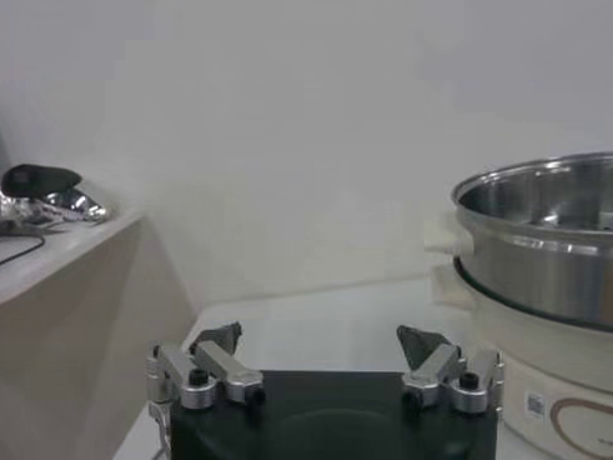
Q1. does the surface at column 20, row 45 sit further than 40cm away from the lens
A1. yes

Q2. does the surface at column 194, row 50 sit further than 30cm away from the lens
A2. yes

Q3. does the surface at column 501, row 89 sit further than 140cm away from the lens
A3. no

